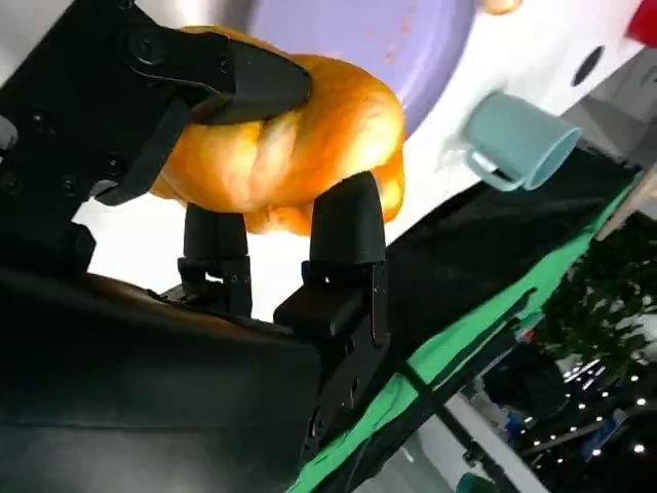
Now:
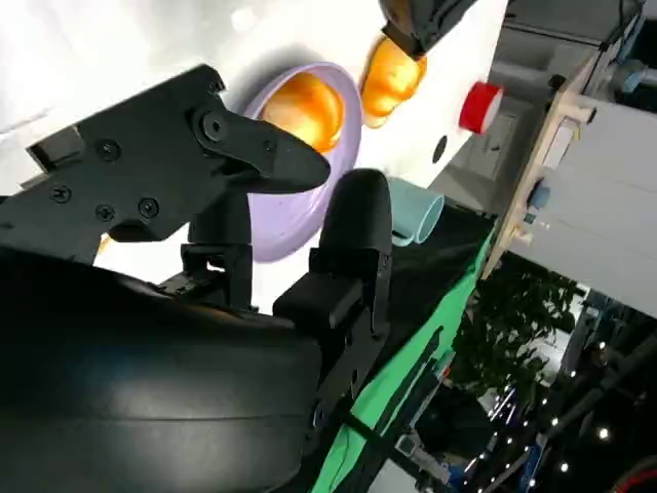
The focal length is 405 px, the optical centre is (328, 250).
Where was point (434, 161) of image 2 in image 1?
[575, 83]
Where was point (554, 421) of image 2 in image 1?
[640, 401]
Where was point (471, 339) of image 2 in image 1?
[565, 300]
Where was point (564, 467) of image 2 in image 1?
[638, 449]
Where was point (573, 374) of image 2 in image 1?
out of view
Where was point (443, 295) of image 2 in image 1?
[545, 254]
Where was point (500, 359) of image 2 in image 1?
[594, 327]
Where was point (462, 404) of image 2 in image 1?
[538, 364]
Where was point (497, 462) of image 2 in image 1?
[562, 422]
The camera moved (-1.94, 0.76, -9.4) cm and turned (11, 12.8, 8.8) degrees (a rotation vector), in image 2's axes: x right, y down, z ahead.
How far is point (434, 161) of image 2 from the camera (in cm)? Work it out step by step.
In image 1: (575, 83)
Lens distortion: small
Without the rotation = (575, 83) rotated by (-11, -12.8, -8.8) degrees = (436, 155)
Disparity in y = 155 − 161 = -6 px, too small to triangulate
Depth ≈ 76.3 cm
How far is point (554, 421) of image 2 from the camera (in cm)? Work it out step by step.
In image 1: (640, 401)
Lens distortion: small
Without the rotation = (640, 401) rotated by (-11, -12.8, -8.8) degrees = (555, 426)
Disparity in y = 426 − 421 = 5 px, too small to triangulate
Depth ≈ 385.0 cm
